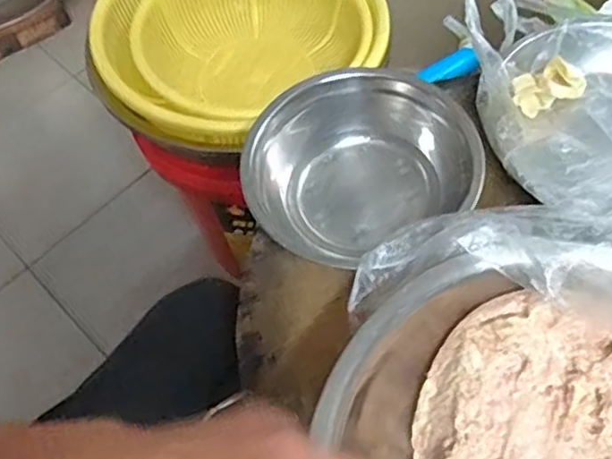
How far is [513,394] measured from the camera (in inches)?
14.51

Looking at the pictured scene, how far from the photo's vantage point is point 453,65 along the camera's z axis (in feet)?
2.047

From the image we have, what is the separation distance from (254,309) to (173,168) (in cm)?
34.5

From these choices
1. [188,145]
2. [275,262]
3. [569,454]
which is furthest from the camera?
[188,145]

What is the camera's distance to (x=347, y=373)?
36.4 cm

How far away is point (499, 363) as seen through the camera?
374mm

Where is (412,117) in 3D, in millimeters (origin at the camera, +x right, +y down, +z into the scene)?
(79, -83, 490)

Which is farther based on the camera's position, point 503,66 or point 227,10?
point 227,10

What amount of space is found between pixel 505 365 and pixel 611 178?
0.656 ft

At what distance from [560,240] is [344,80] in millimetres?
208

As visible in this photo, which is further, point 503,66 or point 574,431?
point 503,66

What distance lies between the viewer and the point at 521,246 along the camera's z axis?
1.236 feet

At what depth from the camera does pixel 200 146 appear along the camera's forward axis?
28.15 inches

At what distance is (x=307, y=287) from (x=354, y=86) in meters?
0.156

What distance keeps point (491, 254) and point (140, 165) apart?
0.931m

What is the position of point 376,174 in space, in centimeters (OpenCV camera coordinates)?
(5.4, -4.3, 51.4)

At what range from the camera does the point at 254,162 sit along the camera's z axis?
479 mm

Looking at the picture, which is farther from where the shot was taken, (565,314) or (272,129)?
(272,129)

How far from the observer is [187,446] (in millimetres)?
266

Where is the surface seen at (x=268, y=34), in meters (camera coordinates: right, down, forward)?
(-0.049, -0.261, 0.881)

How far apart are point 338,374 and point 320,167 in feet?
0.669

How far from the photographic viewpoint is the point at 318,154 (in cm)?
52.1

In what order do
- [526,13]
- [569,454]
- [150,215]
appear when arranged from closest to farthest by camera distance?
[569,454] → [526,13] → [150,215]
